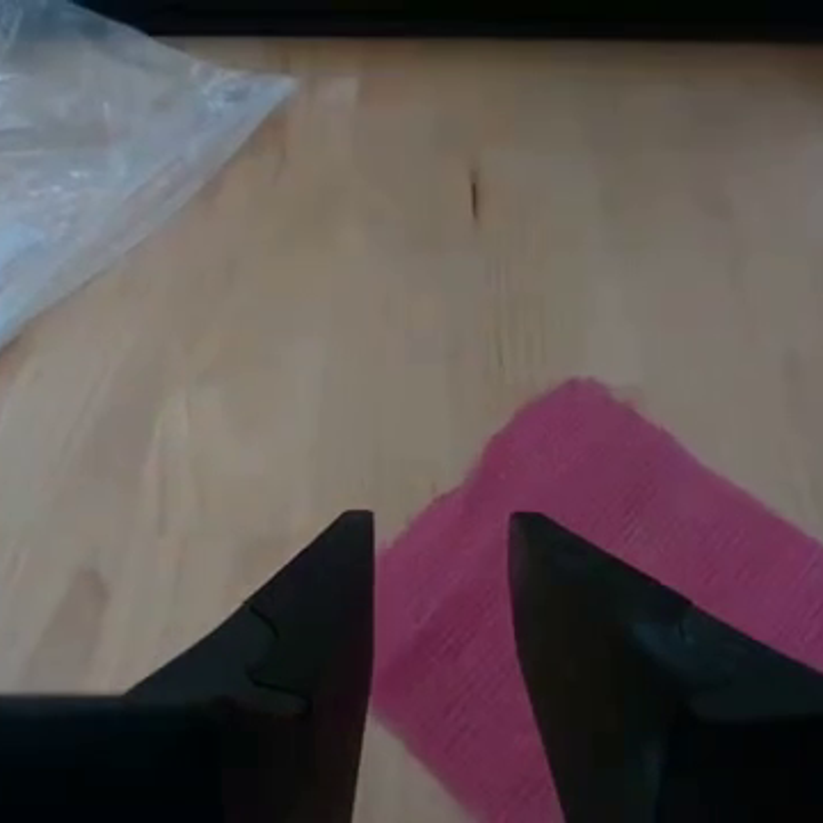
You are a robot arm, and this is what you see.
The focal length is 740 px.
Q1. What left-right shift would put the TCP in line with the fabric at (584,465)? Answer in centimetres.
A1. 4.1 cm right

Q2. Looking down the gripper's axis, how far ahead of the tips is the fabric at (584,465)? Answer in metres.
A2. about 0.070 m

